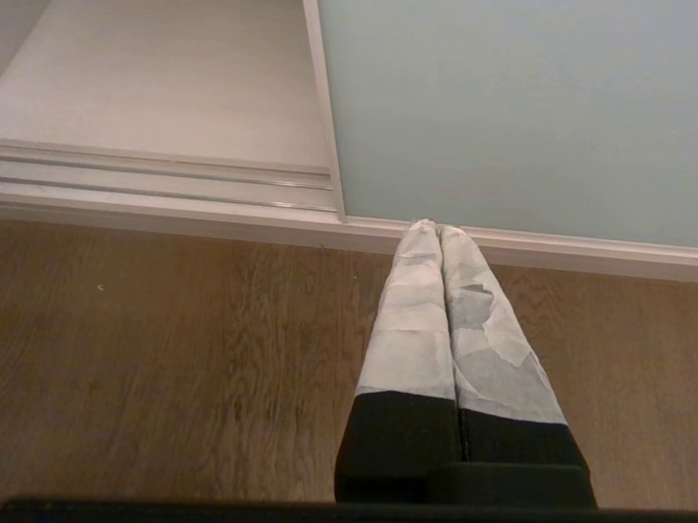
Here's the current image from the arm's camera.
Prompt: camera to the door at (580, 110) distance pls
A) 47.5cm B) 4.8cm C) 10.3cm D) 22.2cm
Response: A

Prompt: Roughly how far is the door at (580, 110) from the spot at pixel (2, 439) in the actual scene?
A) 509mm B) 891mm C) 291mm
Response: B

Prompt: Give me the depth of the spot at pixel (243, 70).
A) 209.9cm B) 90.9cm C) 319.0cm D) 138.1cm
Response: B

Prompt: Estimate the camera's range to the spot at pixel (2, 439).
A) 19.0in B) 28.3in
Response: B

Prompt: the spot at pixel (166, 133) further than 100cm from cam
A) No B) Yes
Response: A

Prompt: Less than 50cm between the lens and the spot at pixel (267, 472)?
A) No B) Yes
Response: A

